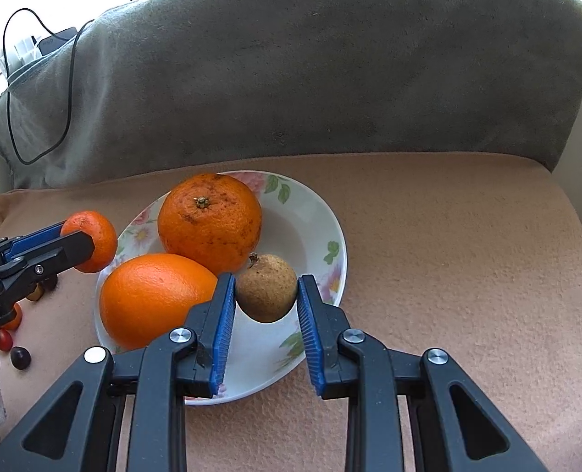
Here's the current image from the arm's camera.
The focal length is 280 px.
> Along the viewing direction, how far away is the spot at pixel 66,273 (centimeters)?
around 23cm
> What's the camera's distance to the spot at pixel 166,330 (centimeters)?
around 12cm
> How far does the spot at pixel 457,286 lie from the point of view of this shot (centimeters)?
around 16cm
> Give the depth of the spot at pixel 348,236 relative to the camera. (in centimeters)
around 20cm
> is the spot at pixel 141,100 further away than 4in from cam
yes
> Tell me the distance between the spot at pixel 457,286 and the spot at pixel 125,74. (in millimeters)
around 300mm
